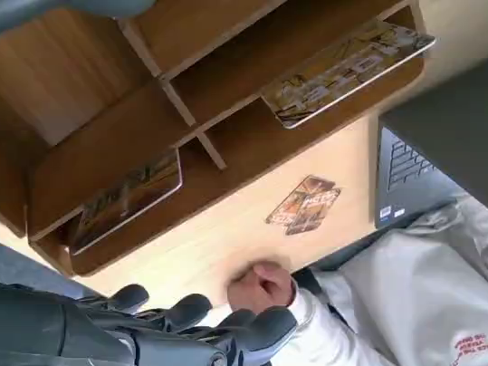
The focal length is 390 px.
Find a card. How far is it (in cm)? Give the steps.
Location: (313, 185)
Opposite edges: (271, 223), (322, 179)
Apparent size = √((322 - 271)² + (223 - 179)²) = 67 px
Physical size ≈ 8.5 cm
Distance from the camera = focal length × physical size / apparent size = 390 × 8.5 / 67 = 49.5 cm
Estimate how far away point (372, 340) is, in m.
0.881
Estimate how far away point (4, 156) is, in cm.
22.5
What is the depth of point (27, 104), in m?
0.229
